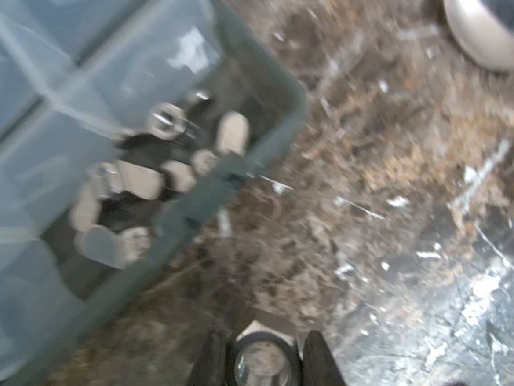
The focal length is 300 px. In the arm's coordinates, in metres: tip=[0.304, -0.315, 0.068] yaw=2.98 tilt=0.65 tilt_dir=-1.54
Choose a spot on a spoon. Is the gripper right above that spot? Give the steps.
Spoon: pixel (488, 16)
Spot straight below the gripper: (262, 347)
Error right in the picture ≈ 0.101 m
Error up in the picture ≈ 0.125 m
Picture right, in the arm's axes = (cos(yaw), sin(yaw)) = (cos(2.98), sin(2.98)) = (-0.987, 0.161)
Picture up, in the arm's axes = (-sin(yaw), cos(yaw)) = (-0.161, -0.987)
Move = error right × picture right + error up × picture up = 0.101 × (-0.987, 0.161) + 0.125 × (-0.161, -0.987) = (-0.120, -0.107) m
New position = tip + move = (0.304, -0.315) + (-0.120, -0.107) = (0.184, -0.422) m
Length of the move = √((-0.120)² + (-0.107)²) = 0.161 m
Lined up (within 0.02 m)? 0.161 ≥ 0.02, so no
